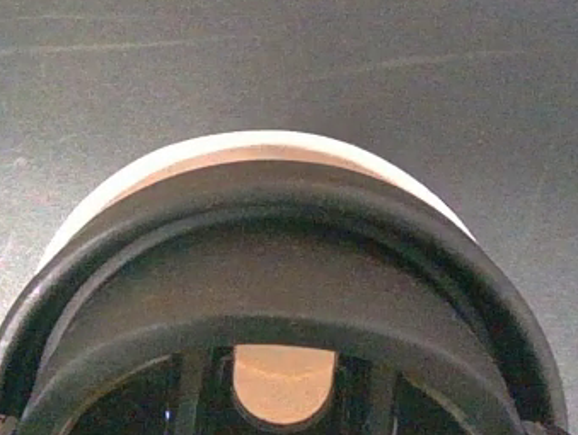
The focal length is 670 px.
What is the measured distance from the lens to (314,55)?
217 mm

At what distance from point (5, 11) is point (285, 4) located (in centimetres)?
9.3

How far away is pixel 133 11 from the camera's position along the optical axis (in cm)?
21.7

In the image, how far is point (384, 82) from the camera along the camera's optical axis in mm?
216

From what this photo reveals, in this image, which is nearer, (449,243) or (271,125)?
(449,243)

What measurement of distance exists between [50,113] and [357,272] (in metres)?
0.17

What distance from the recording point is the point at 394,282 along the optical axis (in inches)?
3.32

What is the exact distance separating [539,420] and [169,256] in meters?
0.06

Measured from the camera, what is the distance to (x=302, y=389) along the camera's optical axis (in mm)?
87

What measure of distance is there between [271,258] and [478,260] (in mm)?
28

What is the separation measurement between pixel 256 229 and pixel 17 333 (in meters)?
0.04

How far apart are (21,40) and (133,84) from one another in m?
0.04

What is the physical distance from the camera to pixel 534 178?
0.22 metres

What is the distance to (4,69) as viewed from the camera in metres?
0.22

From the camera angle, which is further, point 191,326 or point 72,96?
point 72,96

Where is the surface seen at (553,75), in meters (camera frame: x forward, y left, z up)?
(0.215, -0.083, 0.045)

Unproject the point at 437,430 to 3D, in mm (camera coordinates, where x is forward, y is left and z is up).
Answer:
(85, -19, -27)

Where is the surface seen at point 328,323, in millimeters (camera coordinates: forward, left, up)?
(74, -4, -12)

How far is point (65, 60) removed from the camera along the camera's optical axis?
0.718ft

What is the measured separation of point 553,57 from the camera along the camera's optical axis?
0.21 m
